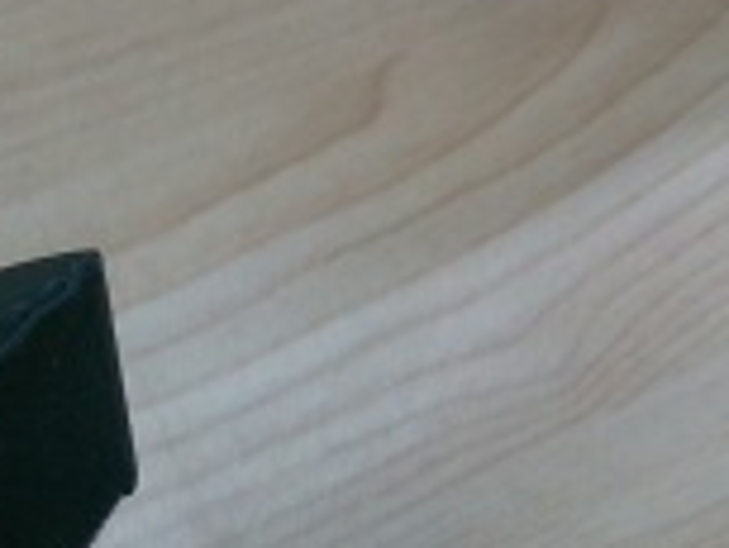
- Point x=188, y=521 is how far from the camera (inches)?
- 6.2 in.
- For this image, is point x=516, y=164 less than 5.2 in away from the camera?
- No.
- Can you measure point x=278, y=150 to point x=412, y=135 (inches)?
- 1.0 in.
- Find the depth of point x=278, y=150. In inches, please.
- 7.7 in.
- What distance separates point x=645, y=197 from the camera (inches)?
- 7.2 in.
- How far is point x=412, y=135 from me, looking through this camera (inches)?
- 7.7 in.
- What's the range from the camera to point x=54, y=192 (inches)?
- 7.6 in.
